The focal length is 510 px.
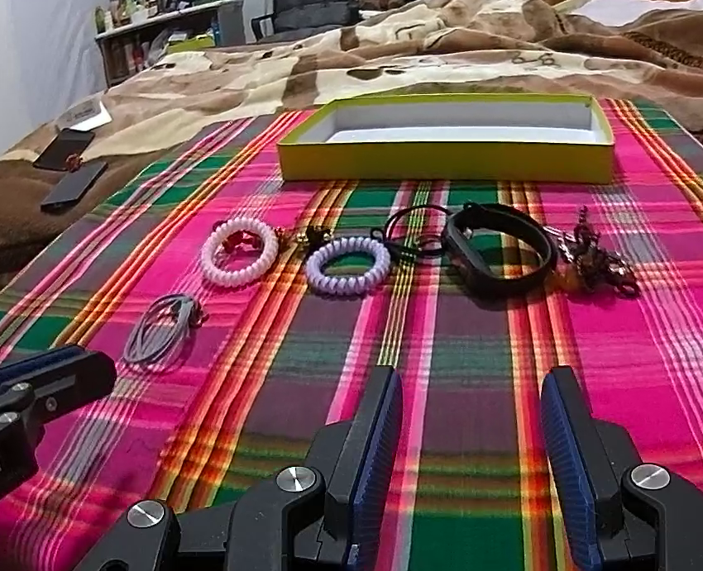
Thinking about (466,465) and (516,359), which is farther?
(516,359)

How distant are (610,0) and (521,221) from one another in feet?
5.975

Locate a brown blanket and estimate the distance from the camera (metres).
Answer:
(472, 45), 1.168 metres

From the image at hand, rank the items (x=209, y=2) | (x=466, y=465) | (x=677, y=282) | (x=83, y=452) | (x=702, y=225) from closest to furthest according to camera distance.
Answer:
(x=466, y=465) → (x=83, y=452) → (x=677, y=282) → (x=702, y=225) → (x=209, y=2)

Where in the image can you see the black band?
(501, 244)

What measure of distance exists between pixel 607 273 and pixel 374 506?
0.698 feet

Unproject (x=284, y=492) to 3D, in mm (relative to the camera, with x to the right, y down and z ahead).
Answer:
(-12, 34, 79)

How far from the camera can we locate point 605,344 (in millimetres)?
215

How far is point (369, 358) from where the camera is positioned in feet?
0.781

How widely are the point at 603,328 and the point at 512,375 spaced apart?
0.056 metres

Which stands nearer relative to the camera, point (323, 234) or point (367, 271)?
point (367, 271)

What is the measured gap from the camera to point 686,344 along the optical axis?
0.202 meters

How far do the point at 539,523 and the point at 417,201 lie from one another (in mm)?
263

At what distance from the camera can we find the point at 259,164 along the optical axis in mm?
493

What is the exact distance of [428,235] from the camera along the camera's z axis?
0.326m

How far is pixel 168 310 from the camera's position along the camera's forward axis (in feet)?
0.988

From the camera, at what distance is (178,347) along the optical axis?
0.269m

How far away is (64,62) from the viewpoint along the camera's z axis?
1.985 metres

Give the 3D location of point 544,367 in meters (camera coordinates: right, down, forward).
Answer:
(0.084, 0.037, 0.212)
